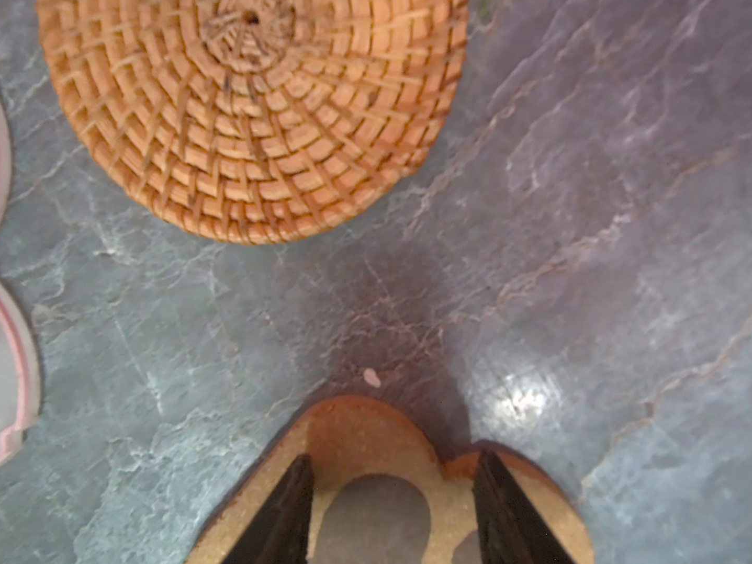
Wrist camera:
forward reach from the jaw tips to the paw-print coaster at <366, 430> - 6 mm
